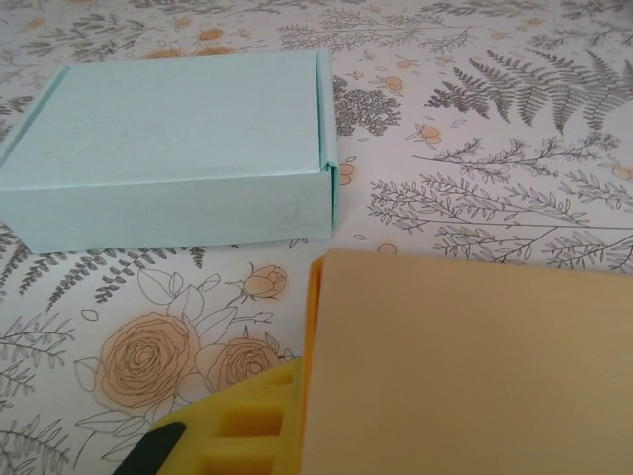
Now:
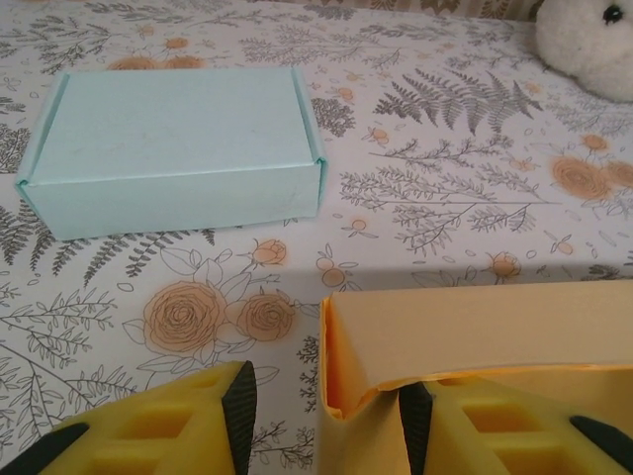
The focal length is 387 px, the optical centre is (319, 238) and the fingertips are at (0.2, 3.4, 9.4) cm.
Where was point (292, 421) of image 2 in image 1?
out of view
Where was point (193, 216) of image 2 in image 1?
[178, 231]
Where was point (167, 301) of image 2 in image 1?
[131, 337]
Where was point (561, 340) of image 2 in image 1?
out of view
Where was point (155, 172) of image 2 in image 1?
[123, 178]
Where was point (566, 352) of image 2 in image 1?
out of view
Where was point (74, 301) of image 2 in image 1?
[31, 328]
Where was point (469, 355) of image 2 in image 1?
out of view
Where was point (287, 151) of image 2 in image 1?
[290, 155]
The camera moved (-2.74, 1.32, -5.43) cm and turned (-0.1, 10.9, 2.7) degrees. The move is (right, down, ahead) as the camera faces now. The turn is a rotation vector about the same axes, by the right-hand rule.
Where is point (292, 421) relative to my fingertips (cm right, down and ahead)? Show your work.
In image 1: out of view, so can't triangulate
Estimated depth ≈ 16.8 cm
Right of the camera = (x - centre x) · depth / focal length = (292 - 319) · 16.8 / 387 = -1.2 cm
Down from the camera = (y - centre y) · depth / focal length = (421 - 238) · 16.8 / 387 = 7.9 cm
From the fingertips = (right, down, depth) - fingertips = (-1.2, 7.9, 16.8) - (0.2, 3.4, 9.4) = (-1.4, 4.5, 7.4) cm
Would closing now pinch that exact spot? no
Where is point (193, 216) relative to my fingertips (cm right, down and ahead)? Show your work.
In image 1: (178, 231)
Lens distortion: small
With the camera's turn undone = (178, 231) rotated by (0.1, -10.9, -2.7) degrees = (87, 239)
Shift in x = 87 - 193 = -106 px
Pixels from centre = 87 - 319 = -232 px
Depth = (focal length · move right - pixels from centre · move ahead) / shift = (387 · (-2.74) - (-232) · (-5.43)) / (-106) = (-1060.38 - 1259.76) / (-106) = -2320.14 / (-106) = 21.9 cm
Right of the camera = (x - centre x) · depth / focal length = (193 - 319) · 21.9 / 387 = -7.1 cm
Down from the camera = (y - centre y) · depth / focal length = (216 - 238) · 21.9 / 387 = -1.2 cm
From the fingertips = (right, down, depth) - fingertips = (-7.1, -1.2, 21.9) - (0.2, 3.4, 9.4) = (-7.3, -4.6, 12.5) cm
Would closing now pinch that exact spot? no
